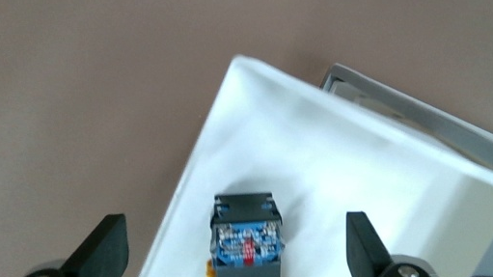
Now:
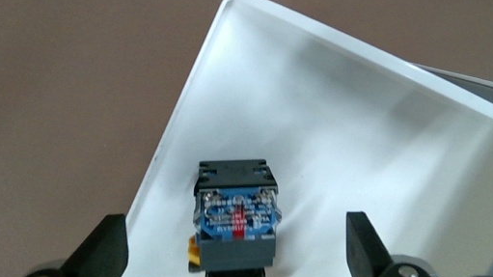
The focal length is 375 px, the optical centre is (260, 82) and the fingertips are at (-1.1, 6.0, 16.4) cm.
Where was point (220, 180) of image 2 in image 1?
[232, 216]
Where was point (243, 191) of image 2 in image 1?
[252, 225]
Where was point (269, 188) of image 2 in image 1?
[274, 222]
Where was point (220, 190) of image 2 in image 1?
[232, 224]
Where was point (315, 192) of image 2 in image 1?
[314, 217]
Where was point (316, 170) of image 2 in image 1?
[316, 200]
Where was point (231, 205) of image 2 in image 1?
[241, 237]
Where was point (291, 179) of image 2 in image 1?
[294, 208]
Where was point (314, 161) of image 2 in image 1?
[314, 192]
